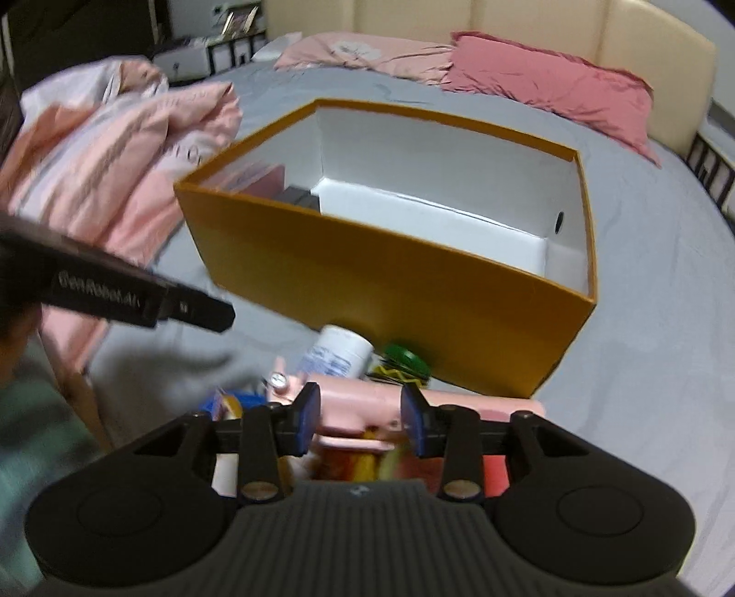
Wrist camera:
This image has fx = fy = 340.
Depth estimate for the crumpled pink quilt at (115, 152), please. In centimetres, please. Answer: 27.6 cm
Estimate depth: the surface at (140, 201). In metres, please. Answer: 0.320 m
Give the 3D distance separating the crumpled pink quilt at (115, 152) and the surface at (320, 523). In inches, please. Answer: 15.8 in
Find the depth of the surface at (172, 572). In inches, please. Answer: 1.3 in
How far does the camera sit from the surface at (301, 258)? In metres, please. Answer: 0.213 m
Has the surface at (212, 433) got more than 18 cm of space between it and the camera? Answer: no
